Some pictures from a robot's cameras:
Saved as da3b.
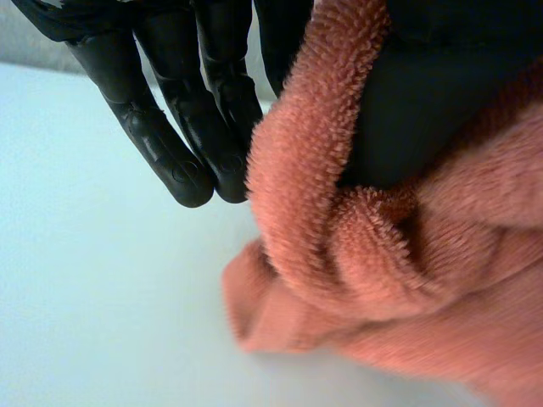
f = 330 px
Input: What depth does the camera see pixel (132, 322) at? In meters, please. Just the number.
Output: 0.247
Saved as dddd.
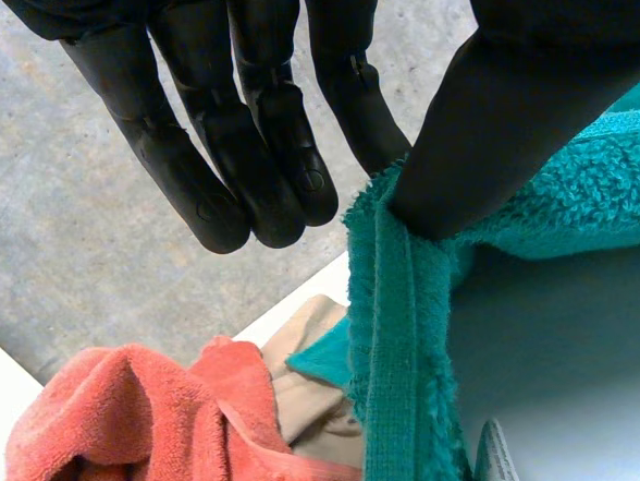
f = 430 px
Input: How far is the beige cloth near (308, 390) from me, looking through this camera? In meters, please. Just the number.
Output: 0.337
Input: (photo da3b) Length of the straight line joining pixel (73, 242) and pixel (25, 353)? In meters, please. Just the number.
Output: 0.090
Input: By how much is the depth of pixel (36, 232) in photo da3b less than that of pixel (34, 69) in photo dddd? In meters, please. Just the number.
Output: 0.266
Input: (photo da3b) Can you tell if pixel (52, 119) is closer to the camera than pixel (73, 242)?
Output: No.
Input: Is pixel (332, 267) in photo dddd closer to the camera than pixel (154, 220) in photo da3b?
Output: No.
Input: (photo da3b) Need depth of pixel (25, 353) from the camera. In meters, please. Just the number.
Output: 0.218
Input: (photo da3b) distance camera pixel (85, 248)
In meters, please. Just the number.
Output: 0.277
